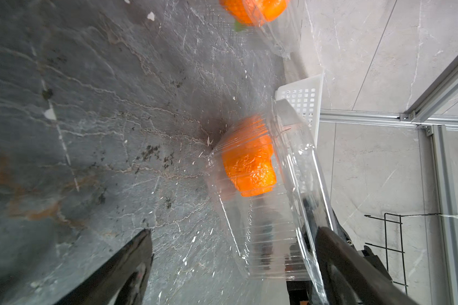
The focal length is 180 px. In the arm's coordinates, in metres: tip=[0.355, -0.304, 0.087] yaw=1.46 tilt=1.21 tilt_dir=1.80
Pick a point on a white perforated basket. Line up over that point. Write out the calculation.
White perforated basket: pixel (300, 92)
Spot straight below the gripper: (137, 214)
Offset right in the picture ≈ 0.366 m
Offset up in the picture ≈ 0.098 m
Picture right, in the arm's axes = (cos(yaw), sin(yaw)) = (cos(1.46), sin(1.46)) = (0.111, 0.994)
Picture up, in the arm's axes = (-sin(yaw), cos(yaw)) = (-0.994, 0.111)
Move = offset right × picture right + offset up × picture up = 0.366 × (0.111, 0.994) + 0.098 × (-0.994, 0.111) = (-0.057, 0.375) m
Target = tip + move = (0.355, -0.304) + (-0.057, 0.375) = (0.298, 0.071) m
Length of the move = √((-0.057)² + 0.375²) = 0.379 m
Lined up to begin with (within 0.02 m)? 0.379 ≥ 0.02, so no
